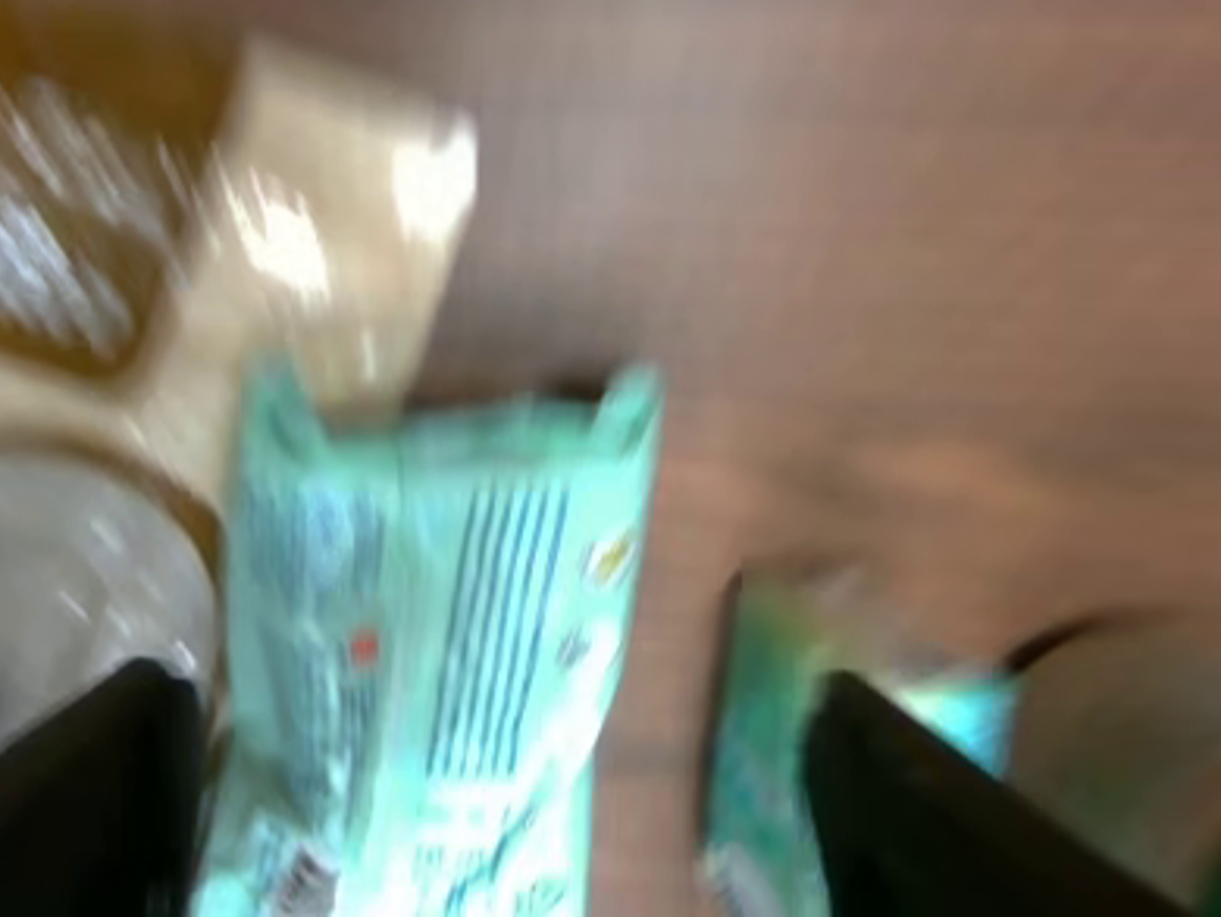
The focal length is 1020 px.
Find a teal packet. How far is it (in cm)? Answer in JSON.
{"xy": [433, 536], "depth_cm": 17.2}
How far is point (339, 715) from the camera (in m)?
0.18
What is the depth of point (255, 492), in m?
0.17
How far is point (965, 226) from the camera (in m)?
0.21
